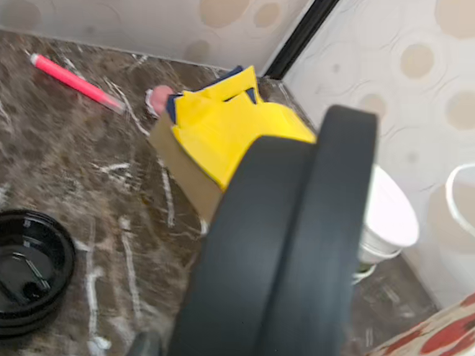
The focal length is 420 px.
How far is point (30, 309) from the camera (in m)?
0.296
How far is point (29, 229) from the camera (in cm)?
34.9
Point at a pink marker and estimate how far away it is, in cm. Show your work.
Pixel: (46, 65)
Edge pixels: (30, 56), (124, 110)
Size in the image = √((124 - 30)² + (110 - 56)²) = 108 px
True size ≈ 13.6 cm
Depth = focal length × true size / size in the image = 420 × 13.6 / 108 = 52.9 cm
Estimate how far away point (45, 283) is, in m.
0.325
